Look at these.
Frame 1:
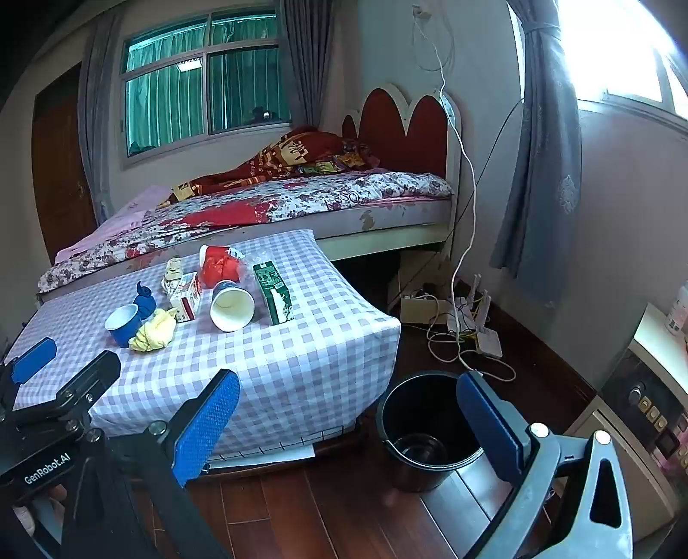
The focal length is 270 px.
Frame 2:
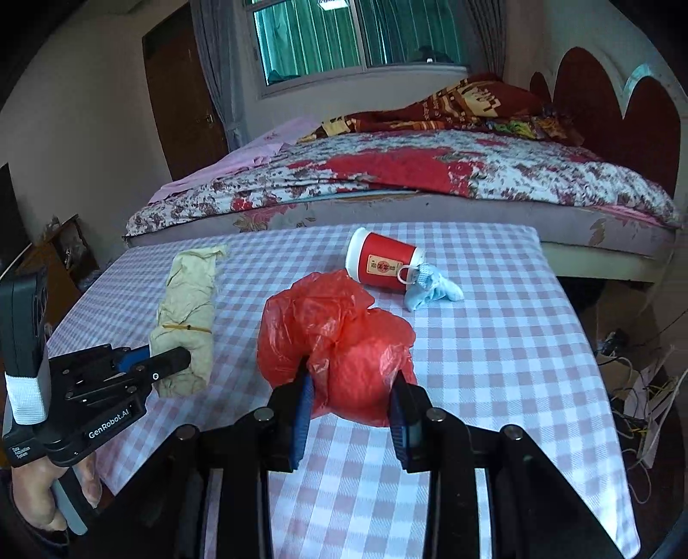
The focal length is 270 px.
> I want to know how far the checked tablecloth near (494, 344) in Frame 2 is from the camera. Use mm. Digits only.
231
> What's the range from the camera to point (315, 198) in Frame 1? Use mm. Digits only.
887
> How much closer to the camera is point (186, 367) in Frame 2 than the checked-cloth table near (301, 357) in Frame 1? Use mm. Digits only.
191
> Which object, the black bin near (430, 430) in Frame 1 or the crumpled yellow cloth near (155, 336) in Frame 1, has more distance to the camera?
black bin
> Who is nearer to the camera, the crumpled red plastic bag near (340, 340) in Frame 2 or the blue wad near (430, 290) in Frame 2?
crumpled red plastic bag
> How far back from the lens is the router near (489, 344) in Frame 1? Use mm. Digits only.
889
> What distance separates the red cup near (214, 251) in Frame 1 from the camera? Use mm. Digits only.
562
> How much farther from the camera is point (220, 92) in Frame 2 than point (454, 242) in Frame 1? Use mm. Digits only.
195
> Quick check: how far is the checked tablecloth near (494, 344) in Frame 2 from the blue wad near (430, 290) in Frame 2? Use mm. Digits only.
87
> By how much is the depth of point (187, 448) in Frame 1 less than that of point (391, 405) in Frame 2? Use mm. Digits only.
31
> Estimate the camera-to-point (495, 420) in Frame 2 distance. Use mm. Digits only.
174
